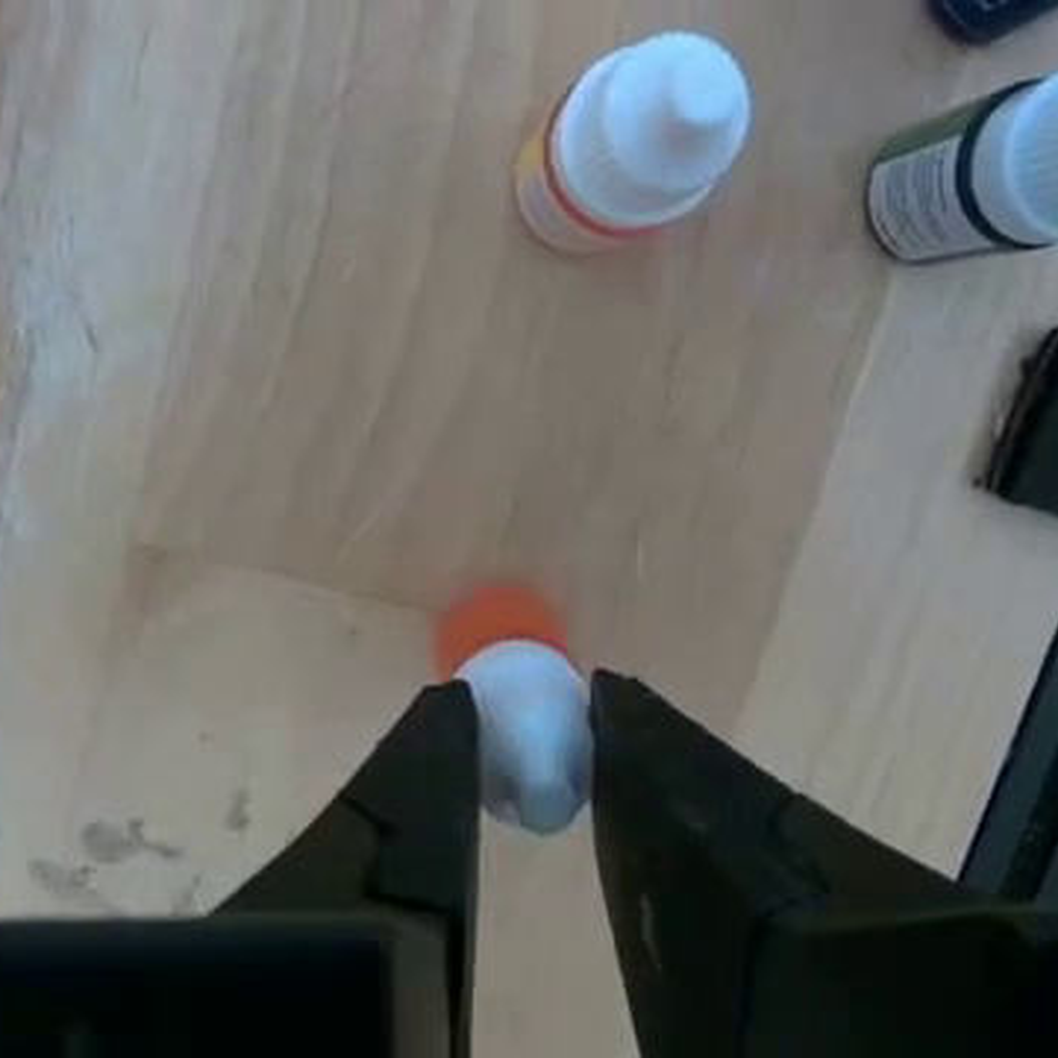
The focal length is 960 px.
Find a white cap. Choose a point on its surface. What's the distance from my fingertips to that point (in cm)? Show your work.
Where the fingertips would meet: pixel (521, 706), depth ≈ 11.0 cm
White cap: pixel (656, 107), depth ≈ 8.1 cm
Forward = object depth - fingertip depth = 8.1 - 11.0 = -2.9 cm
Right of the fingertips ≈ 0.9 cm
Down from the fingertips ≈ -5.6 cm
Straight-line distance = √(forward² + right² + down²) = √((-2.9)² + 0.9² + (-5.6)²) = 6.4 cm
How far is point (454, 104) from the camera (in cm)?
12.0
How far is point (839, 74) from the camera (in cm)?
12.1
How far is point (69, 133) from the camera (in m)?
0.12
